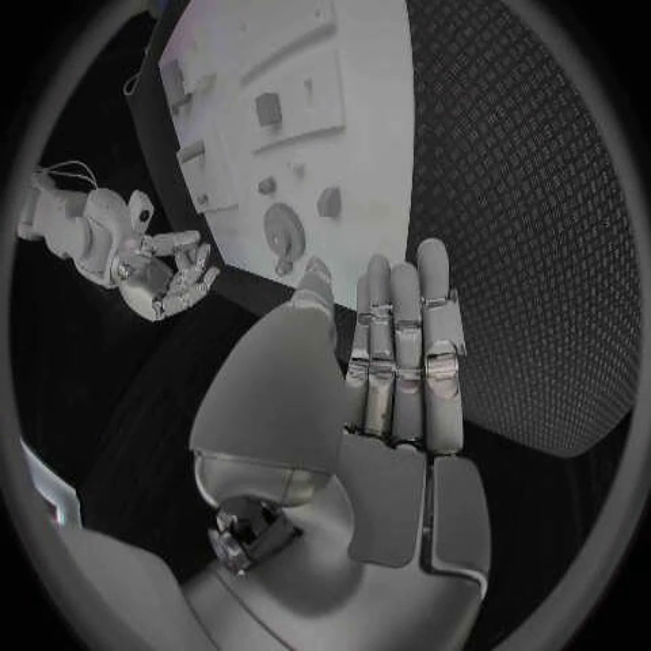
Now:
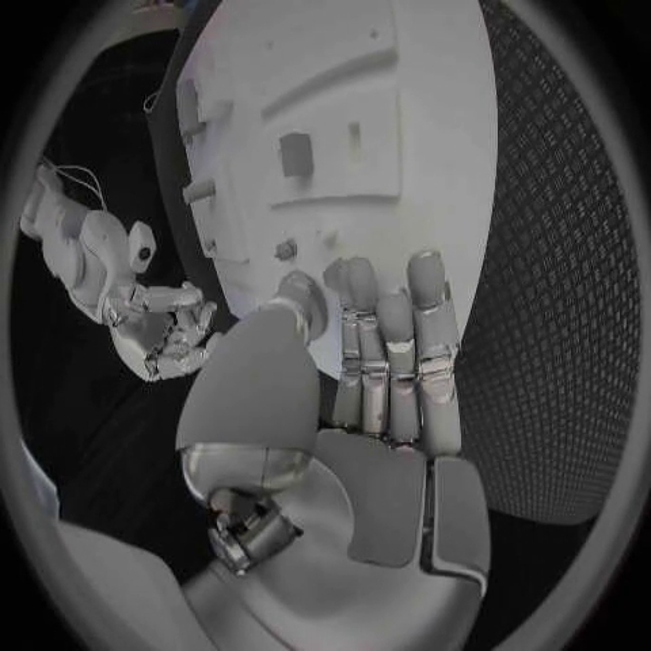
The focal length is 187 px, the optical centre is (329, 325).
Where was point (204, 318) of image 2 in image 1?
[200, 257]
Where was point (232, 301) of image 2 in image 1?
[223, 247]
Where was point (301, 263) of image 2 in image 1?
[280, 195]
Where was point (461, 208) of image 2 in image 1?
[392, 127]
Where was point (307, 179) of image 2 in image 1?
[278, 126]
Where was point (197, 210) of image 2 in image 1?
[187, 171]
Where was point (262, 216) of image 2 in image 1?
[246, 162]
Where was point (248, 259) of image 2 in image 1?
[237, 204]
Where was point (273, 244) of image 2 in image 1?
[256, 183]
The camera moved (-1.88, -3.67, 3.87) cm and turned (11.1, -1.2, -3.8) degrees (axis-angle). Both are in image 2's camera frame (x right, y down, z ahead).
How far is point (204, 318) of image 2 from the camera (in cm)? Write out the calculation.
Match in image 1: (200, 257)
Lens distortion: too large to triangulate
Depth ≈ 18.4 cm
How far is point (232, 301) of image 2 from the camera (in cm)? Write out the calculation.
Match in image 1: (223, 247)
Lens distortion: too large to triangulate
Depth ≈ 32.8 cm
